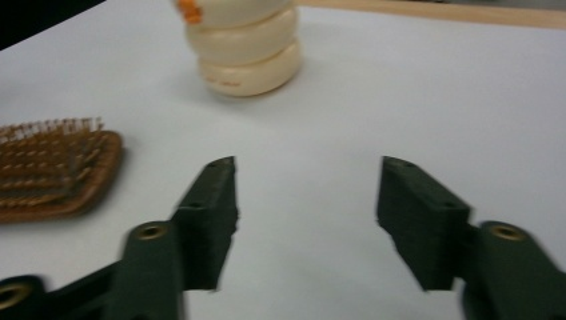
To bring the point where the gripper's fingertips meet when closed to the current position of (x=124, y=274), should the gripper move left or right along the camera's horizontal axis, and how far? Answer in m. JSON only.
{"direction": "left", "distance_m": 0.039}

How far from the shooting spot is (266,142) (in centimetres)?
22.8

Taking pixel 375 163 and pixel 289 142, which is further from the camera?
pixel 289 142

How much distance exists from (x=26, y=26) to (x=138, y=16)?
2.924 ft

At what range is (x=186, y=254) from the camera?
0.236 ft

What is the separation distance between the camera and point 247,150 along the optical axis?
224mm

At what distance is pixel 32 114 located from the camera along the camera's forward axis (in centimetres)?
30.3

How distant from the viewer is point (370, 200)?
7.11 inches

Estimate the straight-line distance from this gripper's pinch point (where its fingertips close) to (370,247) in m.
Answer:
0.076

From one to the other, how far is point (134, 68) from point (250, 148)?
0.705ft

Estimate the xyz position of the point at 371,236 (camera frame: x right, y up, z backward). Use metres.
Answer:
(0.051, -0.044, -0.165)

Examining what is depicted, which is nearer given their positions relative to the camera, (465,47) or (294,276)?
(294,276)

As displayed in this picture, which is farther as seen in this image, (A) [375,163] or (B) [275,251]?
(A) [375,163]

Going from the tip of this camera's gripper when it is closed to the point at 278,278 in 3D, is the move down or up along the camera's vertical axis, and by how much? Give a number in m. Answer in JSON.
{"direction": "down", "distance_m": 0.057}

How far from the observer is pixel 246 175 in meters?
0.208

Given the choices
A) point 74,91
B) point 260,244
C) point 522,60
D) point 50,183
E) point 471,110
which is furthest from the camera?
point 74,91

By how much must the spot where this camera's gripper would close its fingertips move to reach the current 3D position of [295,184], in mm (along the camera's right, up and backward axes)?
(0, -10, -84)

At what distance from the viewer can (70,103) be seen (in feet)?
1.012

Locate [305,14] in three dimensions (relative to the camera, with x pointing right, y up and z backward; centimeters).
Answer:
(3.0, 19.2, -38.1)

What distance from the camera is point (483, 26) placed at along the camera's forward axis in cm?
30.2

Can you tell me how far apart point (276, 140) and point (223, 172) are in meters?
0.139

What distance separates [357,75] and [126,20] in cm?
39.2

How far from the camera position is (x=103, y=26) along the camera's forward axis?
45.4 centimetres

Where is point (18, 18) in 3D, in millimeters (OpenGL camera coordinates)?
(-922, 496, -1011)

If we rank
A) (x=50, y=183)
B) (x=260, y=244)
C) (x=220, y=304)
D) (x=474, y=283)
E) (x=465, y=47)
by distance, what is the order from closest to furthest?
(x=474, y=283) < (x=220, y=304) < (x=260, y=244) < (x=50, y=183) < (x=465, y=47)

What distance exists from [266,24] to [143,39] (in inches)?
9.97

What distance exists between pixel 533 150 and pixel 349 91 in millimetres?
137
